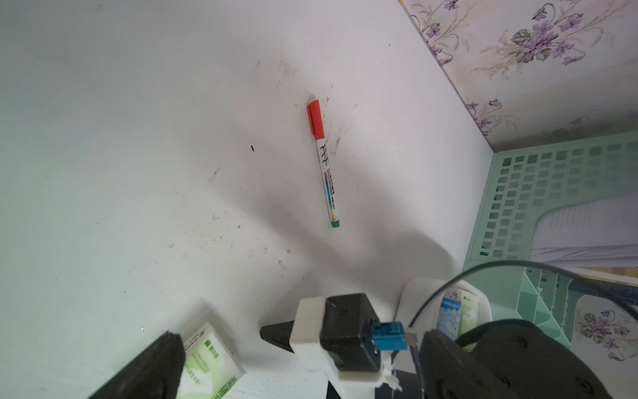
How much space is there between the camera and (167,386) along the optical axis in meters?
0.08

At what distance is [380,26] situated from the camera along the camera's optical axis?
1.245 feet

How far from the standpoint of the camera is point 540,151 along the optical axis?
533 millimetres

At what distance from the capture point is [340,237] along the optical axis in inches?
12.74

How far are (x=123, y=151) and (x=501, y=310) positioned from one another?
1.807 feet

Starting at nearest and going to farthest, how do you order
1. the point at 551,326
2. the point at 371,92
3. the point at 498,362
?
the point at 498,362 < the point at 371,92 < the point at 551,326

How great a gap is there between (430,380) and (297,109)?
261mm

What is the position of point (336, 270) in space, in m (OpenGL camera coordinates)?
(0.021, -0.083, -0.318)

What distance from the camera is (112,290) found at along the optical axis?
18.8cm

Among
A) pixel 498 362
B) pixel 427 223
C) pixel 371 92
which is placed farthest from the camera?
pixel 427 223

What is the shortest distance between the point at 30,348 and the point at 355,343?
0.22 m

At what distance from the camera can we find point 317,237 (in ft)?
0.99

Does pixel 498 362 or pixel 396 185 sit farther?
pixel 396 185

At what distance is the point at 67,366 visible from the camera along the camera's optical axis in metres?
0.17

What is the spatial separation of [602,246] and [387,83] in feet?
1.22

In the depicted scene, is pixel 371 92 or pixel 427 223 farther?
pixel 427 223

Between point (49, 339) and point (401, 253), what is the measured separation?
1.273ft

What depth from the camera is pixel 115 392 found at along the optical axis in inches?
2.46

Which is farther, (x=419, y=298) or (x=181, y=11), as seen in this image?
(x=419, y=298)

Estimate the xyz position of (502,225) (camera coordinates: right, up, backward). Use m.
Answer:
(0.343, -0.046, -0.499)

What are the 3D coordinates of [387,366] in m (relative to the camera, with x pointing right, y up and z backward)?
(0.046, -0.105, -0.173)

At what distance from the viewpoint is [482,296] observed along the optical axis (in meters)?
0.40

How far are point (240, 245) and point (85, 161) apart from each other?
137mm
